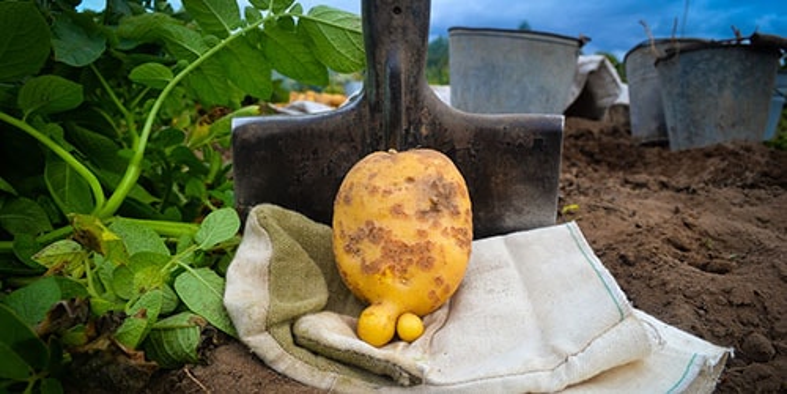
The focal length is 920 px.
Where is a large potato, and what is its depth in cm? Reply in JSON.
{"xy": [402, 235], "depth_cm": 62.0}
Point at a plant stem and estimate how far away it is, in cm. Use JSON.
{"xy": [151, 118], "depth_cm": 71.5}
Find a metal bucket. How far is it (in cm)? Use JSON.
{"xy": [510, 70], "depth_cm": 183.2}
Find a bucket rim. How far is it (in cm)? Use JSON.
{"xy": [513, 32], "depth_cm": 180.1}
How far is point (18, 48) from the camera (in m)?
0.610
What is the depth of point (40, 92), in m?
0.628
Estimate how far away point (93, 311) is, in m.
0.575
